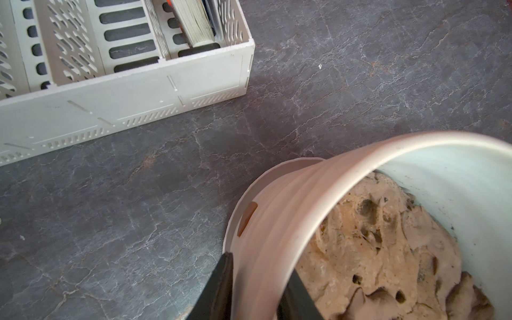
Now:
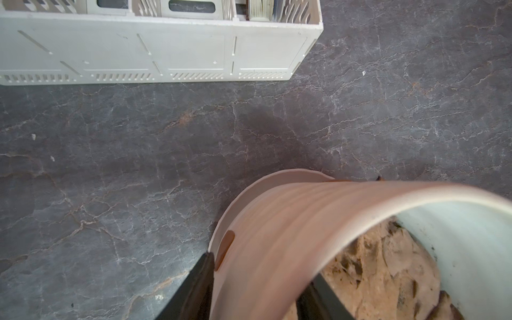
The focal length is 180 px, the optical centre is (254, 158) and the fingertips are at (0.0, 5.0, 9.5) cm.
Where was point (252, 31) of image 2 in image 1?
[183, 66]
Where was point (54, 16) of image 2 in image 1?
out of view
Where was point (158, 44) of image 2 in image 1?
[94, 102]
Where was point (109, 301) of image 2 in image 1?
out of view
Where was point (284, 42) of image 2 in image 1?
[221, 65]
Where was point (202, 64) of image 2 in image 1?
[149, 106]
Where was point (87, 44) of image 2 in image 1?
[22, 123]
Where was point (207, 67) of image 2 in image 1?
[157, 107]
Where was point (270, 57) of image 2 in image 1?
[215, 81]
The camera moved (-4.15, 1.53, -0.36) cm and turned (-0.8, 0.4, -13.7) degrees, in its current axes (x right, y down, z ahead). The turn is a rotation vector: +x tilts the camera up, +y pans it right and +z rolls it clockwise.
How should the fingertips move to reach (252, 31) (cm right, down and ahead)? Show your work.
Same point in image 1: (183, 66)
Lens distortion: small
Without the rotation = (183, 66) rotated by (0.8, -0.4, 13.7) degrees = (205, 48)
Parallax in x = 205 - 252 = -47 px
Pixels from centre = 205 - 254 = -49 px
Depth = (focal length * move right - pixels from centre * move ahead) / parallax = (180 * (-4.15) - (-49) * (-0.36)) / (-47) = (-747 - 17.64) / (-47) = -764.64 / (-47) = 16.3 cm
Right of the camera: about -0.1 cm
Down from the camera: about -10.9 cm
From the fingertips = (right, down, depth) - fingertips = (-0.1, -10.9, 16.3) - (0.0, 5.0, 9.5) = (-0.1, -15.9, 6.8) cm
Is that point where the fingertips would close? no
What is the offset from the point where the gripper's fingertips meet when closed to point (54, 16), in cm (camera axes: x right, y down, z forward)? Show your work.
Same point in image 1: out of view, so can't triangulate
Estimated depth: about 12.6 cm
Right of the camera: about -14.1 cm
Down from the camera: about -9.4 cm
From the fingertips = (right, down, depth) - fingertips = (-14.1, -9.4, 12.6) - (0.0, 5.0, 9.5) = (-14.1, -14.4, 3.1) cm
Is that point where the fingertips would close? no
